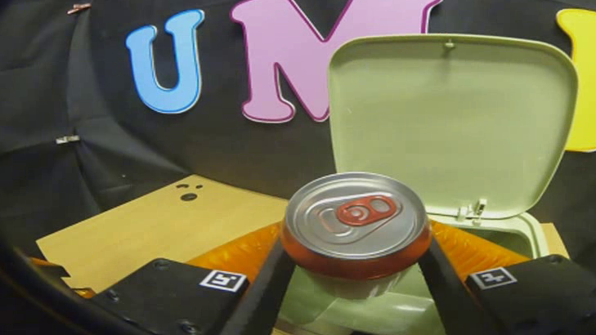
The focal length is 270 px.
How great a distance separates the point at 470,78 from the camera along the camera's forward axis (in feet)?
0.52

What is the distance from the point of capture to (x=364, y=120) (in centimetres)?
23.0

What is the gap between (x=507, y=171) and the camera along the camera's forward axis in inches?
7.03

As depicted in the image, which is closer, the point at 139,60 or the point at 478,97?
the point at 478,97

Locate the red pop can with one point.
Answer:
(356,227)

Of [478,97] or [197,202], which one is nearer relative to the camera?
[478,97]

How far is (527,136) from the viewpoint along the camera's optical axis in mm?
153

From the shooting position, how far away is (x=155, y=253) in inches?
21.99

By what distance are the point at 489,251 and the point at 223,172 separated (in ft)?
2.48

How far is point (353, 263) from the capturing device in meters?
0.10

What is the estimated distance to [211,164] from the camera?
0.76 m

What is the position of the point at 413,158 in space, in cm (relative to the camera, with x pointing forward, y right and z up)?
(22.5, 10.8, 0.7)

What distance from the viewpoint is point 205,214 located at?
73.1 cm

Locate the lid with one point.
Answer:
(451, 121)

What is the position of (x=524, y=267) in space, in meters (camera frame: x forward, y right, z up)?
(0.062, 0.080, -0.049)

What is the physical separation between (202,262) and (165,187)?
2.912ft

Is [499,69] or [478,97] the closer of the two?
[499,69]

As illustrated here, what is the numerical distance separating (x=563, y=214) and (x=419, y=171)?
511mm

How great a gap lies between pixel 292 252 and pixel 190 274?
47 millimetres
